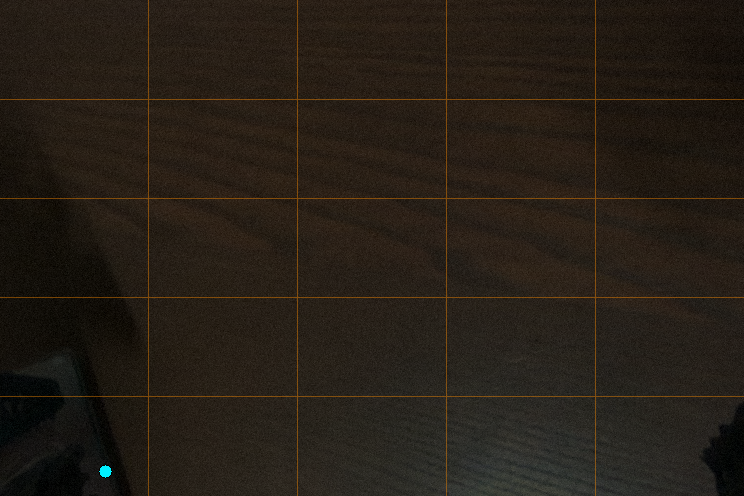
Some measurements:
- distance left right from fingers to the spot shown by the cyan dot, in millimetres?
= left 141
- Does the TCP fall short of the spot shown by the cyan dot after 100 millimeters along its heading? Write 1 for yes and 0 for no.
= 1
